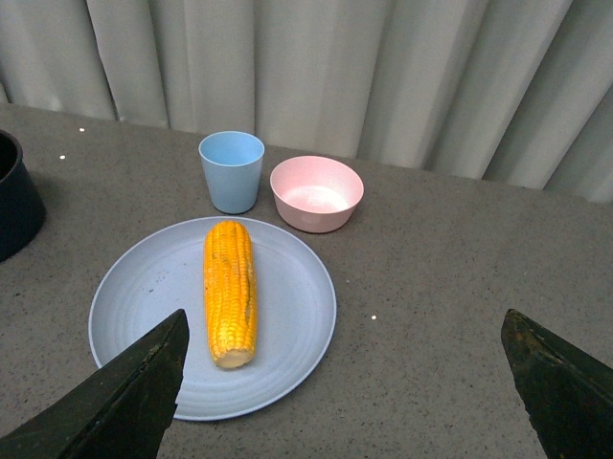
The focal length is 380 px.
### How far ahead of the fingertips, in the direction they point, is the corn in m?
0.200 m

### Find the left/right offset of the corn relative to the tips of the gripper. Use m.
left: 0.078 m

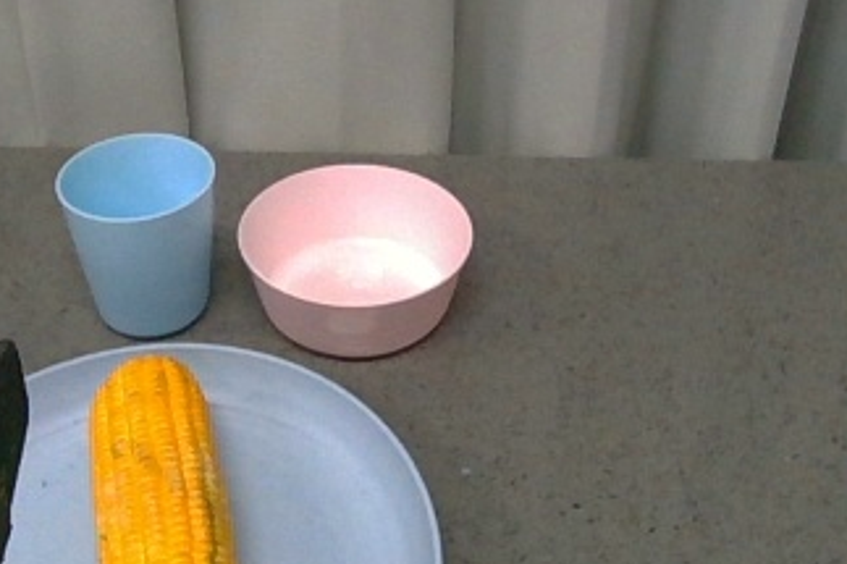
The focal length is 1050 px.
### How far ahead of the fingertips, in the direction they point, is the corn in m?
0.188 m

### Find the left/right offset of the corn relative to the tips of the gripper. Use m.
left: 0.076 m

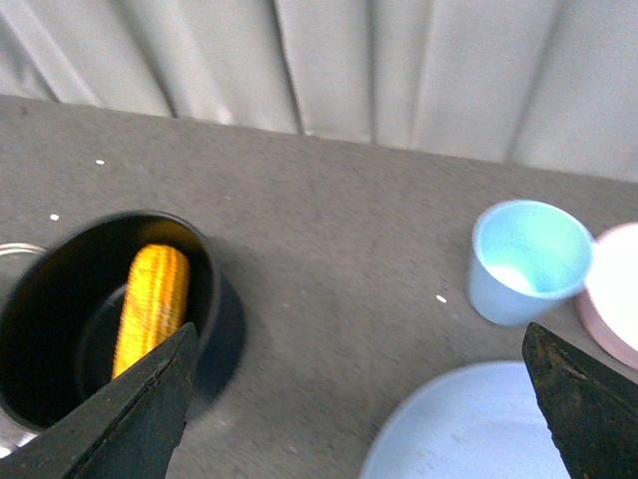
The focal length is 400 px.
### How far ahead of the fingertips, in the direction they point, is the corn in m?
0.176 m

### Find the left/right offset of the corn relative to the tips of the gripper. Use m.
left: 0.144 m

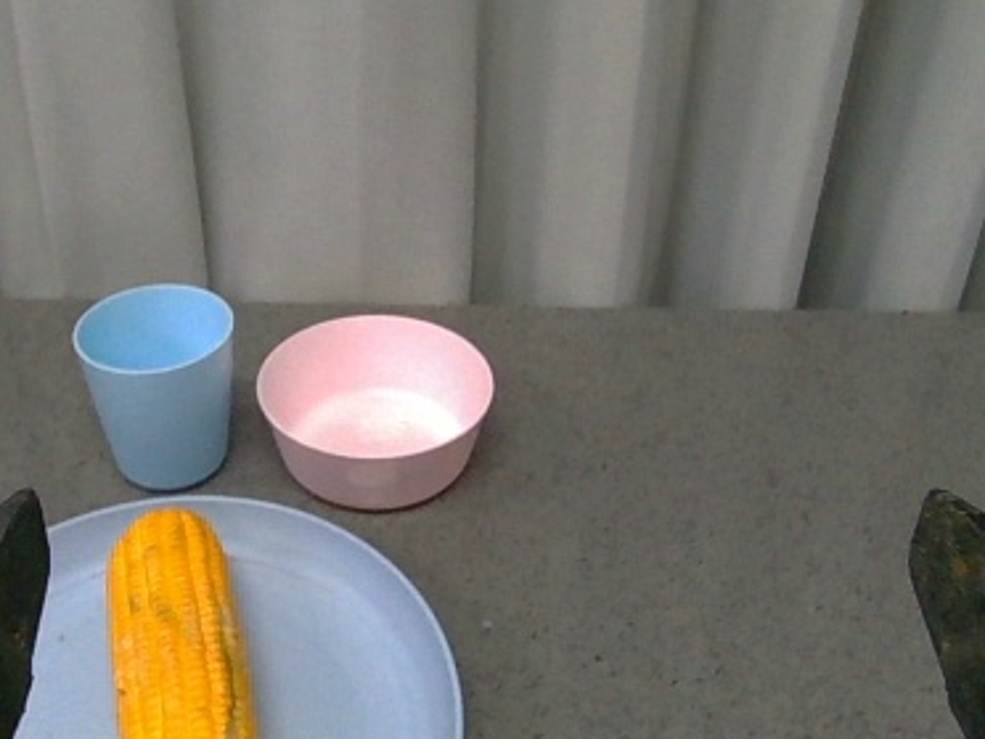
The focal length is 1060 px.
### How far ahead of the fingertips, in the direction they point, is the corn in m?
0.189 m

### Find the left/right offset of the corn relative to the tips of the gripper. Use m.
left: 0.080 m

